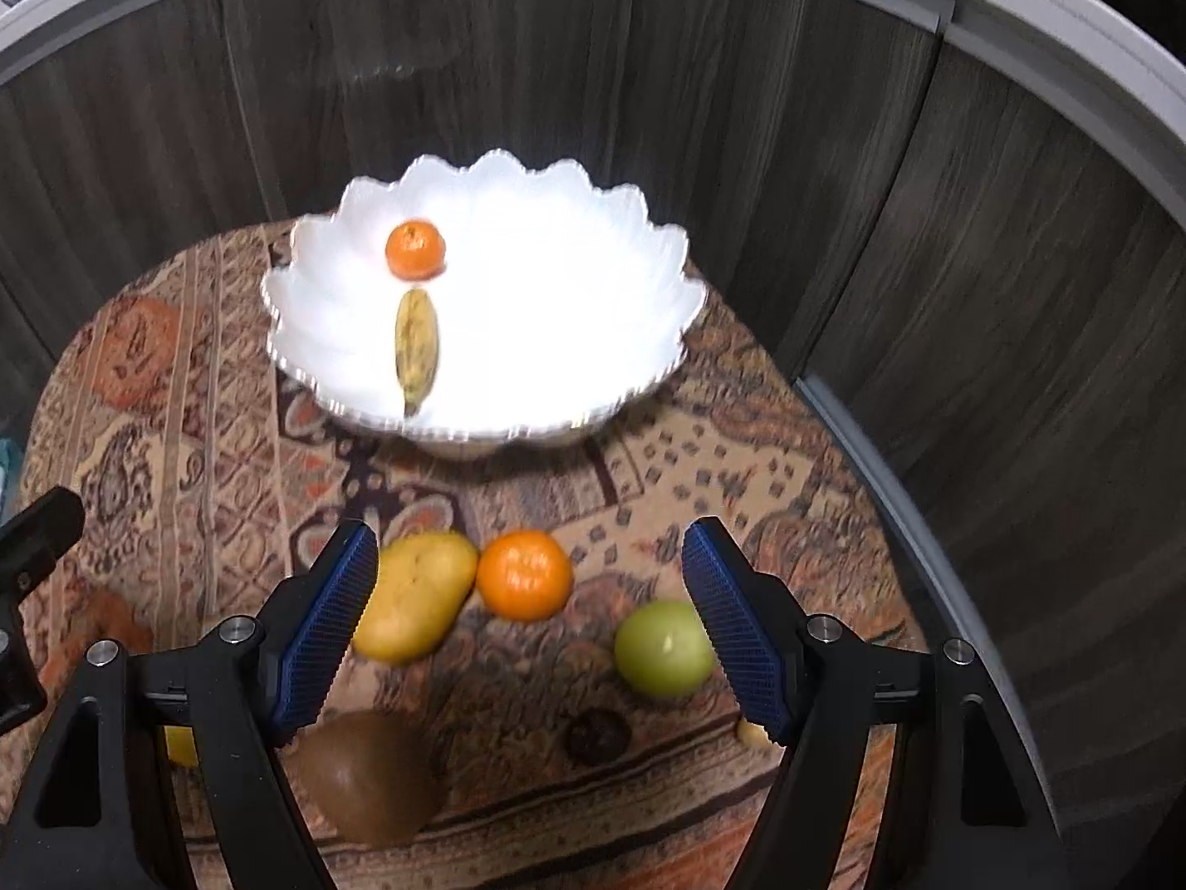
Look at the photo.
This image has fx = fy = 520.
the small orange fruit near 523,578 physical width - 4 cm.
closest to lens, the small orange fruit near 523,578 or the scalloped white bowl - The small orange fruit.
